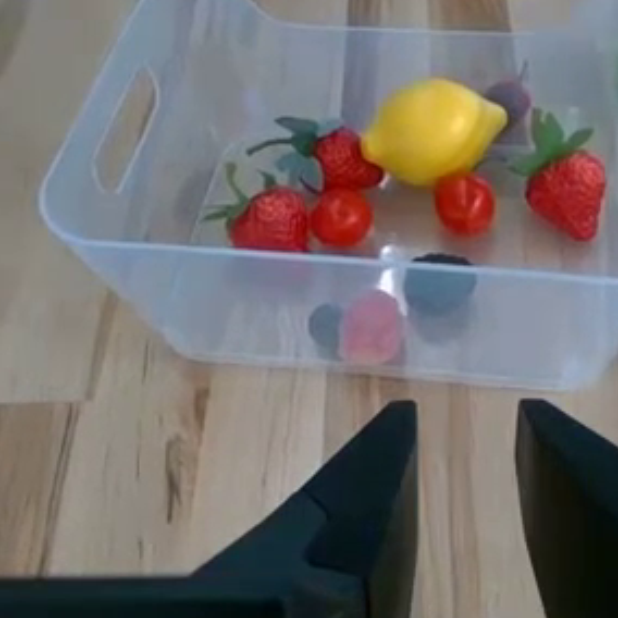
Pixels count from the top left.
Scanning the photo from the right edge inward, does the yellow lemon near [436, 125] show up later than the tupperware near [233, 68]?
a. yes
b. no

b

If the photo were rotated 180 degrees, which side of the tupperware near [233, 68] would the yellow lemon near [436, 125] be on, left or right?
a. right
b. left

b

